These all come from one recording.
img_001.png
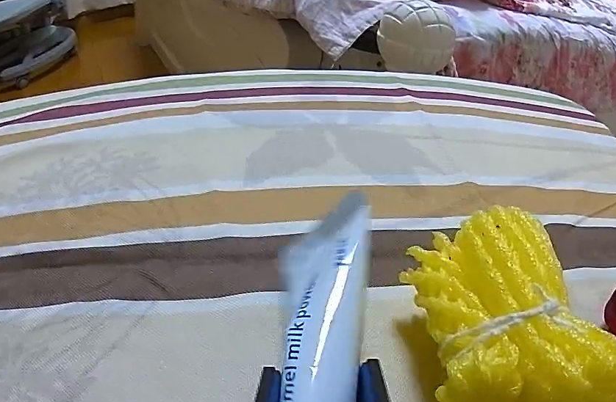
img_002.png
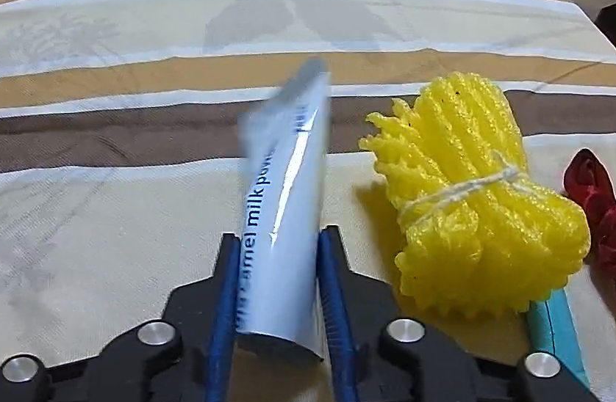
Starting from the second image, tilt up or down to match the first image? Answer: Up.
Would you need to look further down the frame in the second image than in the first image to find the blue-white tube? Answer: No.
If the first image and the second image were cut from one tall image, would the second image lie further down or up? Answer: Down.
